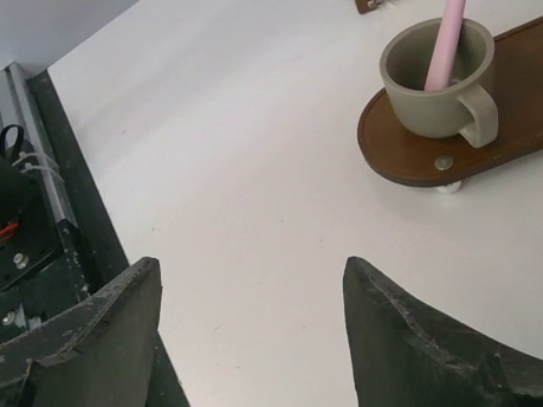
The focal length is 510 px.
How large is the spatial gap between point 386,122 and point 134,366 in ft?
0.956

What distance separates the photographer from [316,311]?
0.333 meters

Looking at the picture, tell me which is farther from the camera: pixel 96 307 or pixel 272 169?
pixel 272 169

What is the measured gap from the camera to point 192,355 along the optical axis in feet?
1.151

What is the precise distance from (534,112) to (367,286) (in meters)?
0.260

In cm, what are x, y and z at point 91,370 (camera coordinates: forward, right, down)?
(8.4, -3.0, 2.8)

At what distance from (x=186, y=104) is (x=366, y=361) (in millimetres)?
430

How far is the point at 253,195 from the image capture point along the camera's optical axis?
1.344ft

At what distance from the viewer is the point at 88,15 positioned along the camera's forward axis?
0.738 meters

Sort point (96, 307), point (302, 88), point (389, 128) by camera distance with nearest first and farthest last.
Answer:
point (96, 307) < point (389, 128) < point (302, 88)

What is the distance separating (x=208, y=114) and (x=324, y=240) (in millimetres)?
198

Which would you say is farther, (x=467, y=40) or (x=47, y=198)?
(x=47, y=198)

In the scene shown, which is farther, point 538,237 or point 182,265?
point 182,265

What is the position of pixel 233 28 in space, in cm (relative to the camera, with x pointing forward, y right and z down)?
(55.6, -4.2, -19.0)

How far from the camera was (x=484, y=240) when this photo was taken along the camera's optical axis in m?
0.316

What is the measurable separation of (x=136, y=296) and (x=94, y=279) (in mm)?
340

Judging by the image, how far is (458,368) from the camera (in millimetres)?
73

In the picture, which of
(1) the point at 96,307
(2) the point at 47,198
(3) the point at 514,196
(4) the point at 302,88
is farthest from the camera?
(2) the point at 47,198

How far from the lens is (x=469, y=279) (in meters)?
0.307

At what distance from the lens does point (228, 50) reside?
0.537 metres

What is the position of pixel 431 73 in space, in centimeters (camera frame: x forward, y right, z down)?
(32.4, 10.0, -8.1)

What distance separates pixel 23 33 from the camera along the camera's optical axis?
71.1 centimetres

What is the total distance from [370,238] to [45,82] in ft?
1.783
